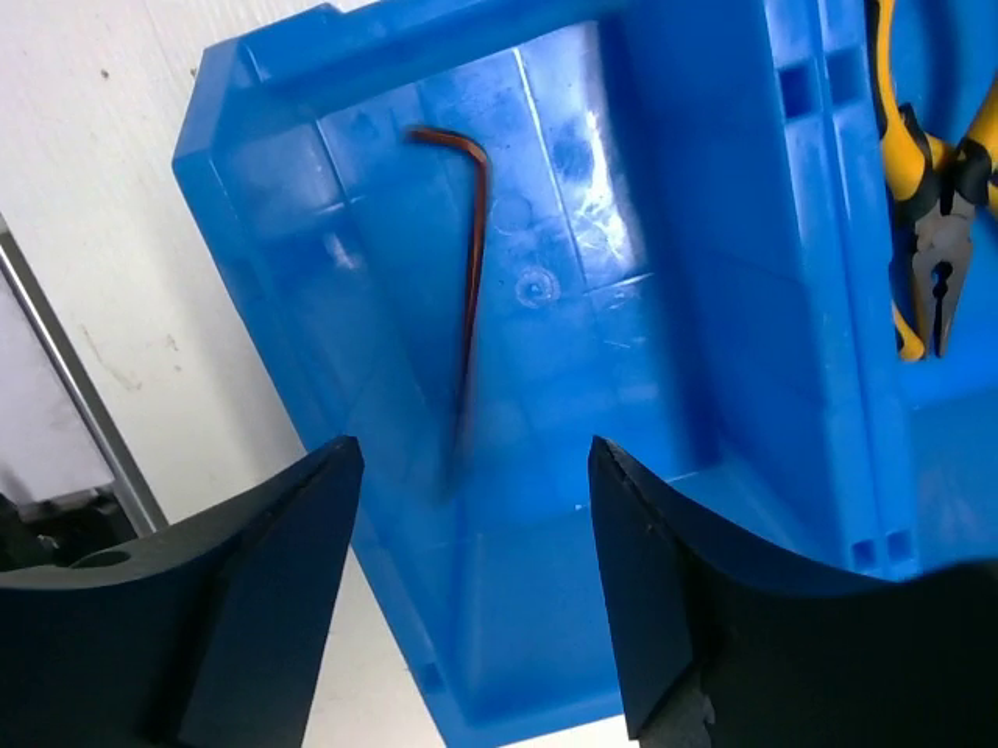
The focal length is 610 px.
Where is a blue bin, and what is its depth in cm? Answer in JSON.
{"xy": [683, 304], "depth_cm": 26.3}
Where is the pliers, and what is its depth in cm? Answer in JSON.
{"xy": [937, 203], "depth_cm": 23.3}
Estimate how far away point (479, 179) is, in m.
0.247
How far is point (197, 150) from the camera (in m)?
0.142
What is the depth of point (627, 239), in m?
0.257
